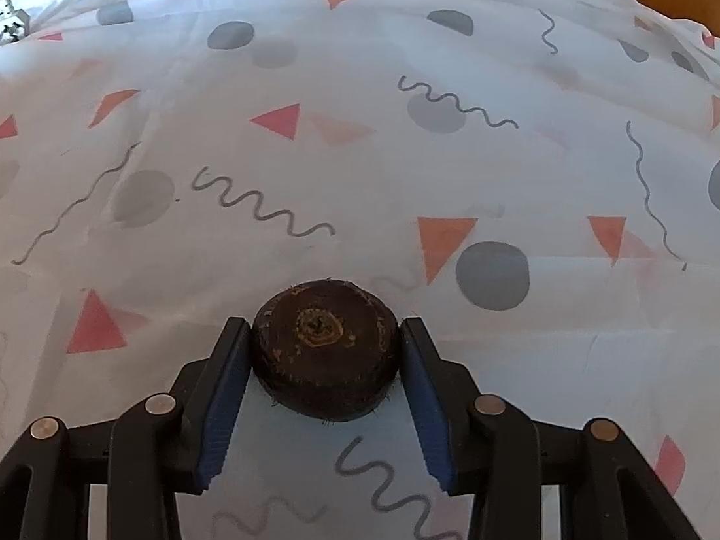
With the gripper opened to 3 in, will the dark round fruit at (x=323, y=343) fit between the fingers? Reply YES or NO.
YES
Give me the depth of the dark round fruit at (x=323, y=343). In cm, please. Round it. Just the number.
11
